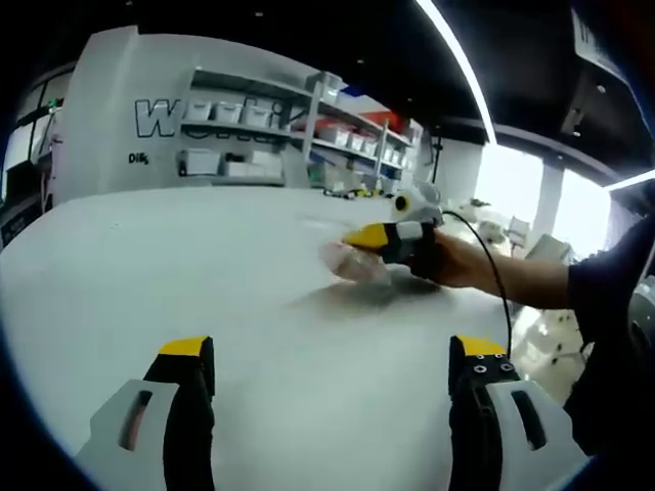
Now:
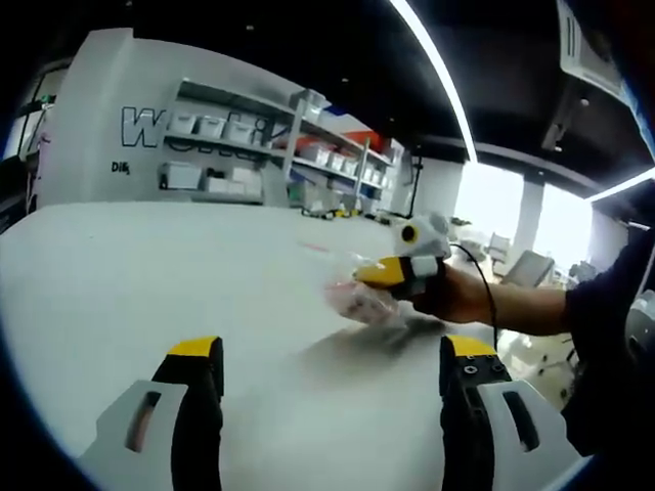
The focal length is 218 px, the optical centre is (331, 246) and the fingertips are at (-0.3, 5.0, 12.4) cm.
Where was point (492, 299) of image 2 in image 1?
[496, 270]
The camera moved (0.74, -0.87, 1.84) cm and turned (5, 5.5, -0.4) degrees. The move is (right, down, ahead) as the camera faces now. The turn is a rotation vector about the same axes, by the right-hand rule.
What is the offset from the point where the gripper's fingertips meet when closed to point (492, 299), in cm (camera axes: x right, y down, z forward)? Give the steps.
Match in image 1: (496, 270)
Lens distortion: too large to triangulate
Depth ≈ 24.0 cm
Right of the camera ≈ 23.0 cm
Down from the camera ≈ 7.6 cm
From the fingertips = (right, down, depth) - fingertips = (23.0, 7.6, 24.0) - (-0.3, 5.0, 12.4) = (23.3, 2.6, 11.6) cm
Would closing now pinch that exact spot? no
